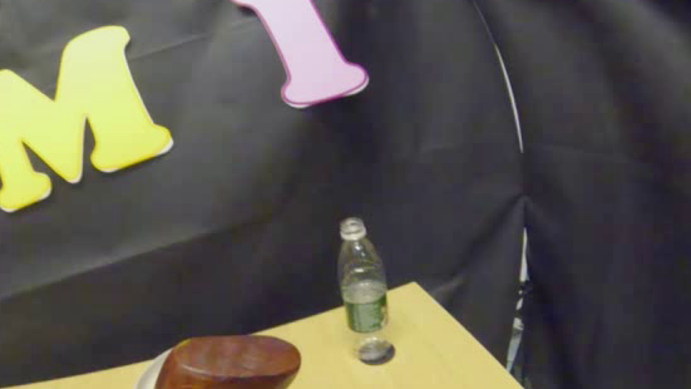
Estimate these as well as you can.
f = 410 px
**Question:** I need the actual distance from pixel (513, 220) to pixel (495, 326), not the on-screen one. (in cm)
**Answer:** 30.4cm or so.

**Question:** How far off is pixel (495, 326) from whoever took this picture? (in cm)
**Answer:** I'd say 96.6cm.

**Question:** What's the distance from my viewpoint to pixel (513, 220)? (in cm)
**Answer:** That's 92.3cm.

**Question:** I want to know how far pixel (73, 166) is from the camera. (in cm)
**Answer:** Somewhere near 60.0cm.

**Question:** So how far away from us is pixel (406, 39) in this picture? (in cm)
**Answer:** Roughly 80.2cm from the viewpoint.

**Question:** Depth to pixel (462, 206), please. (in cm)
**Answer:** 87.6cm from the camera.

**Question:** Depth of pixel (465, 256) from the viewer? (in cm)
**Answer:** It's about 89.5cm away.

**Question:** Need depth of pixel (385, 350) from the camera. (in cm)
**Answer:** The depth is 53.8cm.

